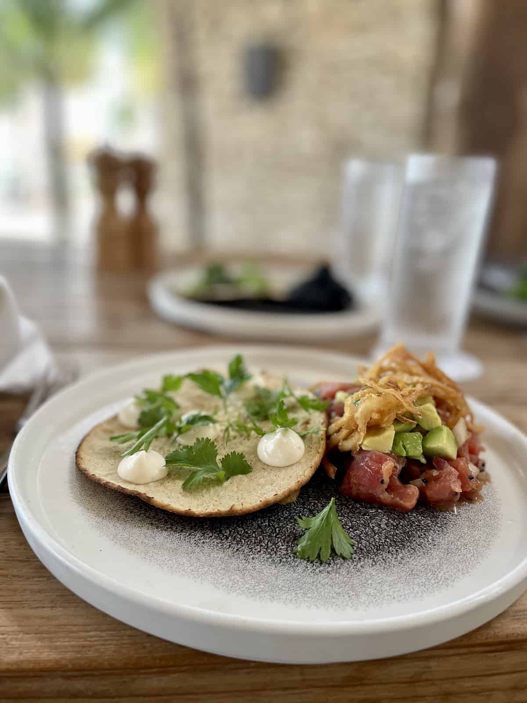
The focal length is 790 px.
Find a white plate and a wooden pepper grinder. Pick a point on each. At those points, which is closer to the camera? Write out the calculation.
White plate: at (254, 322), depth ~ 75.0 cm
Wooden pepper grinder: at (110, 214), depth ~ 101.3 cm
Comparison: 75.0 < 101.3
Answer: white plate
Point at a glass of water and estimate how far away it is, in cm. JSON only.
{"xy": [437, 257], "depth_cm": 66.9}
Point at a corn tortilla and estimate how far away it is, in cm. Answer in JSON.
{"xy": [211, 492], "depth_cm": 47.1}
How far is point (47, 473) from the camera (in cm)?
48.3
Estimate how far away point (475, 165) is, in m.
0.64
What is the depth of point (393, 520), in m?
0.47
